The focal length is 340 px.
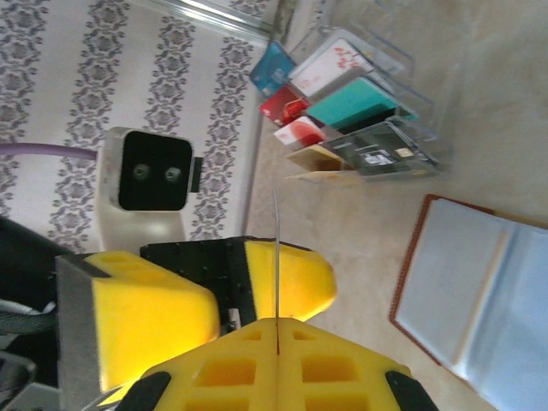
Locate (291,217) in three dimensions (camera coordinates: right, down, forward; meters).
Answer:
(0.025, 0.013, 0.490)

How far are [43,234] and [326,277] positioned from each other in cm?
66.2

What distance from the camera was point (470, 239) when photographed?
20.1 cm

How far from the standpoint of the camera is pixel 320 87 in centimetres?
27.6

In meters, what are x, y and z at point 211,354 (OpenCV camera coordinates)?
(-0.013, 0.030, 0.070)

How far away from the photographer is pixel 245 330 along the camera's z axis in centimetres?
8.1

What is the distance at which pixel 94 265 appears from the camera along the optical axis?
11.9 centimetres

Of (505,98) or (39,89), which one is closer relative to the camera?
(505,98)

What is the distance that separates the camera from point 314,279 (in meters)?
0.164

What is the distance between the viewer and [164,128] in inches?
28.01

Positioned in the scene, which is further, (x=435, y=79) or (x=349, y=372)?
(x=435, y=79)

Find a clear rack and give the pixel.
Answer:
(355,107)

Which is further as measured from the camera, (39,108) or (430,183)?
(39,108)

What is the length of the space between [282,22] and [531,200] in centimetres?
48.8

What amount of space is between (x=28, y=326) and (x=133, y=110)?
1.896ft

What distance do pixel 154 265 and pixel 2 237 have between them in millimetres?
127

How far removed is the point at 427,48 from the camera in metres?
0.277

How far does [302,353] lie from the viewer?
0.071 meters
